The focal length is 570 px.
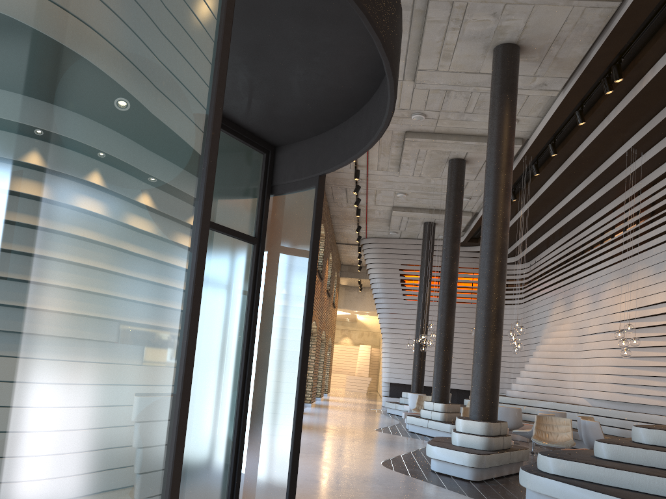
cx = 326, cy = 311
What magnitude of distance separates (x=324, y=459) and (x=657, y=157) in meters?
7.84

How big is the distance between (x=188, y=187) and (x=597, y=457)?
5.80m

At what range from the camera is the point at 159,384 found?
1.35 metres

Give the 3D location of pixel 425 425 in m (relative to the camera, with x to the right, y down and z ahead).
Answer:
(2.06, 2.38, 11.90)

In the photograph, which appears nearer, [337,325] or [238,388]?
[238,388]

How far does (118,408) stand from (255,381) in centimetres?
262

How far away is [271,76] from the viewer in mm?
3036

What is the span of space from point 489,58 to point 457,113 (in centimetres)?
214

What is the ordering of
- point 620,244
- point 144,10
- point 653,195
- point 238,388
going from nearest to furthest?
point 144,10 → point 238,388 → point 653,195 → point 620,244

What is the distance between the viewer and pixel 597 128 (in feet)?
33.6

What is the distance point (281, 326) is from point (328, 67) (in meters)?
1.65

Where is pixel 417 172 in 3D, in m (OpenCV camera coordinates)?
(2.17, -3.29, 13.57)

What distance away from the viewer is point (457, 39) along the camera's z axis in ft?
26.6

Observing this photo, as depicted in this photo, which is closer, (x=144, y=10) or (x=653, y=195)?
(x=144, y=10)

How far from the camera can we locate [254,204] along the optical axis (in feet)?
12.8

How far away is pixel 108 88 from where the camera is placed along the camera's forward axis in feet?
4.28

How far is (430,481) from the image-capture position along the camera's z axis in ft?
22.4

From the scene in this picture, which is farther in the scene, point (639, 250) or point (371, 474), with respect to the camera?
point (639, 250)

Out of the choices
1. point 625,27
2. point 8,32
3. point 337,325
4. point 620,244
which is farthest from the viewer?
point 337,325

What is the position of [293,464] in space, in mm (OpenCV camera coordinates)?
(-205, 945, 3528)

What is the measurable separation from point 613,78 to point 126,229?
9.00m

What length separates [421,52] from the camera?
8.55 meters

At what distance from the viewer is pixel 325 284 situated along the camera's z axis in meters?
19.0
